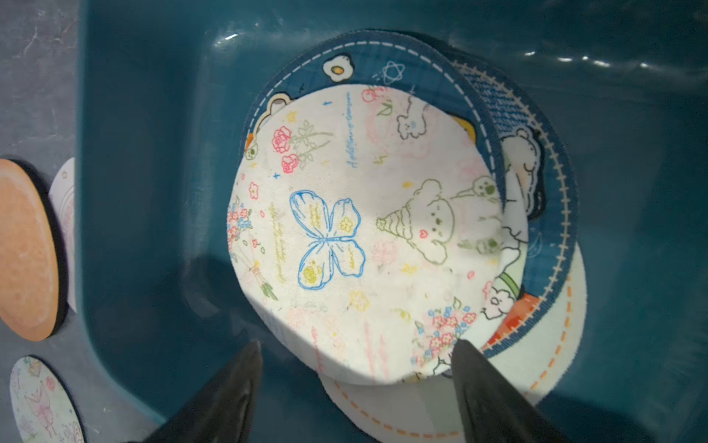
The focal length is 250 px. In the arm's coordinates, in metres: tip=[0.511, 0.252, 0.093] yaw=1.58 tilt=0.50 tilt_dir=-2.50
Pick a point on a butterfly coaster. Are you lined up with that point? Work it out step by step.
Butterfly coaster: at (344, 230)
Spot straight below the gripper: (385, 300)
Error right in the picture ≈ -0.026 m
Error up in the picture ≈ 0.039 m
Picture right, in the arm's axes = (cos(yaw), sin(yaw)) = (cos(1.58), sin(1.58)) = (-0.009, 1.000)
Picture up, in the arm's axes = (-sin(yaw), cos(yaw)) = (-1.000, -0.009)
Move = error right * picture right + error up * picture up = -0.026 * (-0.009, 1.000) + 0.039 * (-1.000, -0.009) = (-0.039, -0.026) m
Goal = tip + move = (0.511, 0.252) + (-0.039, -0.026) = (0.472, 0.226) m
Distance to move = sqrt((-0.039)^2 + (-0.026)^2) = 0.047 m
Lined up (within 0.02 m)? 0.047 >= 0.02, so no
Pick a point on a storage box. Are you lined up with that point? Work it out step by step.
Storage box: at (134, 191)
Spot straight below the gripper: (385, 300)
Error right in the picture ≈ -0.162 m
Error up in the picture ≈ 0.061 m
Picture right, in the arm's axes = (cos(yaw), sin(yaw)) = (cos(1.58), sin(1.58)) = (-0.009, 1.000)
Picture up, in the arm's axes = (-sin(yaw), cos(yaw)) = (-1.000, -0.009)
Move = error right * picture right + error up * picture up = -0.162 * (-0.009, 1.000) + 0.061 * (-1.000, -0.009) = (-0.060, -0.163) m
Goal = tip + move = (0.511, 0.252) + (-0.060, -0.163) = (0.451, 0.089) m
Distance to move = sqrt((-0.060)^2 + (-0.163)^2) = 0.174 m
Lined up (within 0.02 m)? 0.174 >= 0.02, so no
